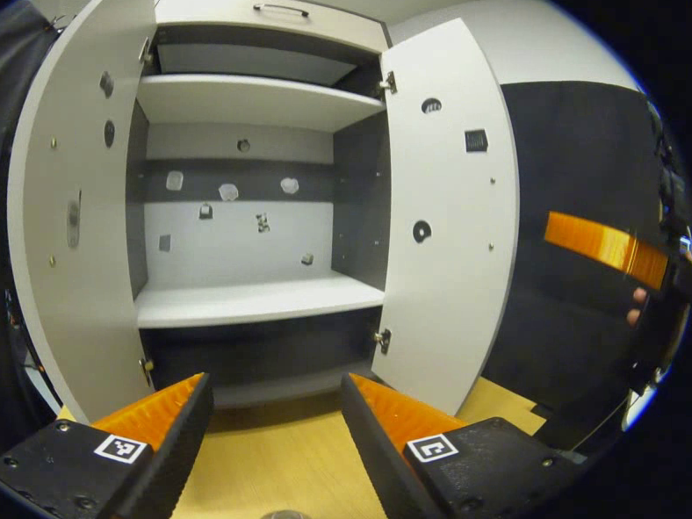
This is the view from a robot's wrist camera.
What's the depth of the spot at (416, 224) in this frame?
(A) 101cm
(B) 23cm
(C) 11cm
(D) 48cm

D

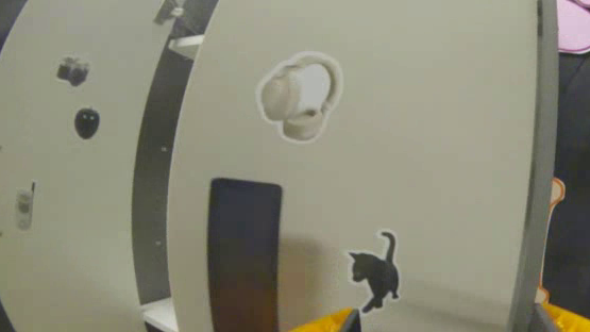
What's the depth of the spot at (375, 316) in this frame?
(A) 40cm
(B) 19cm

B

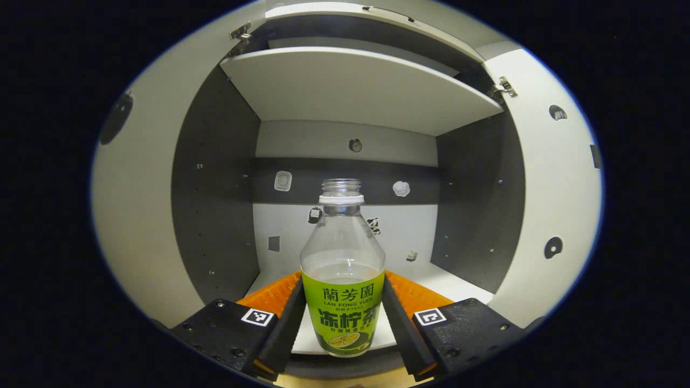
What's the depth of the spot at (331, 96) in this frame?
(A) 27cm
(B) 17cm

A

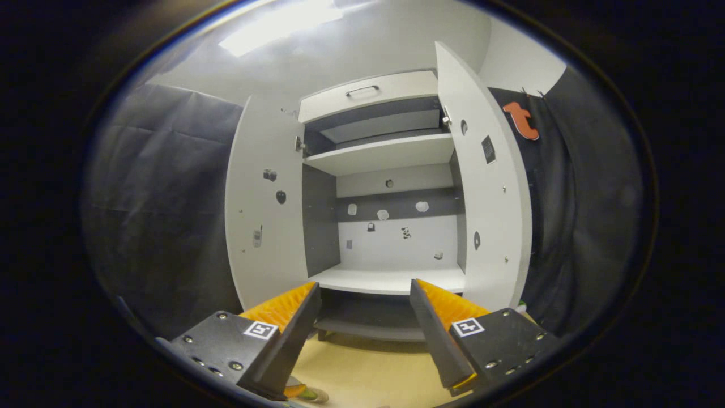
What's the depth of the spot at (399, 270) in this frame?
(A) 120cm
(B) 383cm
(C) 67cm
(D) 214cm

C

